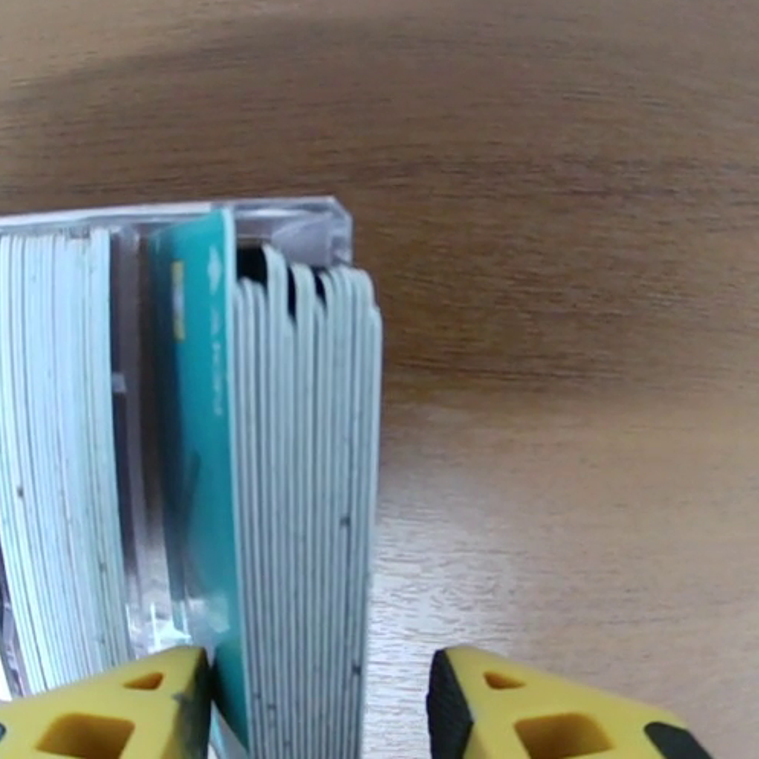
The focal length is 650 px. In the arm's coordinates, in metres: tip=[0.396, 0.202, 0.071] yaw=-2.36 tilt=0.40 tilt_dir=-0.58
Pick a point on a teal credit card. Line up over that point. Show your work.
Teal credit card: pixel (193, 254)
Spot straight below the gripper: (362, 654)
Offset right in the image ≈ -0.021 m
Offset up in the image ≈ 0.059 m
Image right, in the arm's axes = (cos(yaw), sin(yaw)) = (cos(-2.36), sin(-2.36)) = (-0.710, -0.704)
Image up, in the arm's axes = (-sin(yaw), cos(yaw)) = (0.704, -0.710)
Move = offset right × image right + offset up × image up = -0.021 × (-0.710, -0.704) + 0.059 × (0.704, -0.710) = (0.056, -0.027) m
Target = tip + move = (0.396, 0.202) + (0.056, -0.027) = (0.452, 0.175) m
Length of the move = √(0.056² + (-0.027)²) = 0.062 m
Lined up to begin with (within 0.02 m)? 0.062 ≥ 0.02, so no
